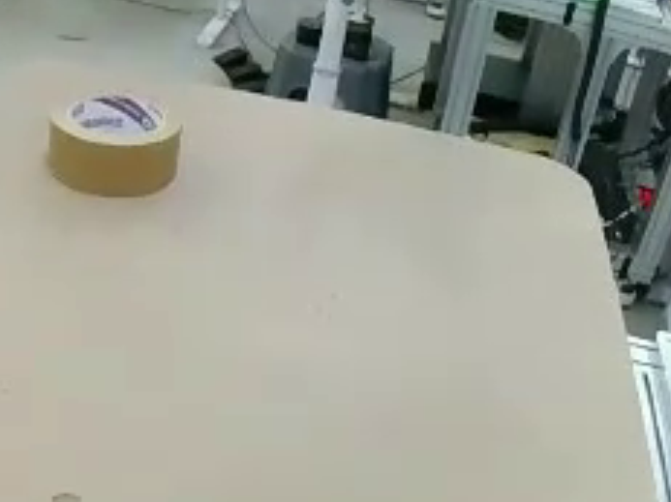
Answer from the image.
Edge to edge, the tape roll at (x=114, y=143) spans 10.7 cm.
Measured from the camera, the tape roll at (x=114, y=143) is 82.2 cm away.
